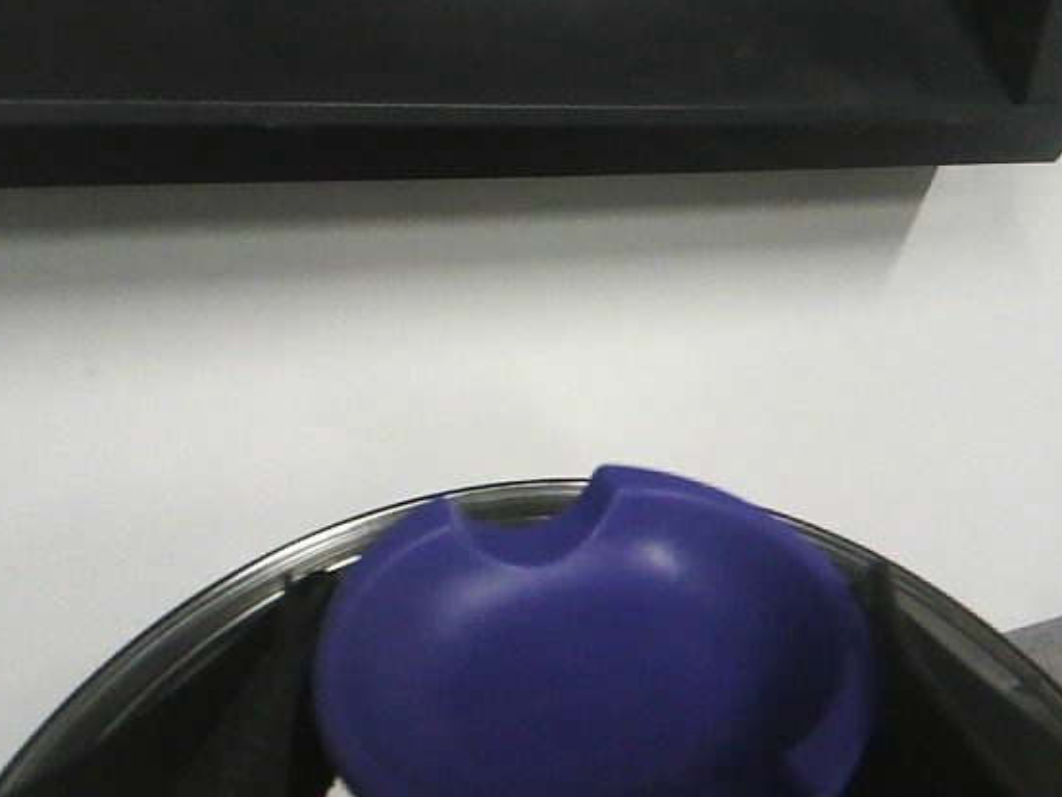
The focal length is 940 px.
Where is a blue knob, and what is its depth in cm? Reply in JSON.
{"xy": [624, 682], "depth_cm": 9.0}
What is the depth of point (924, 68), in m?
0.39
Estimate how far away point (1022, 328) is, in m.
0.53
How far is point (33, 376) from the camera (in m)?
0.33
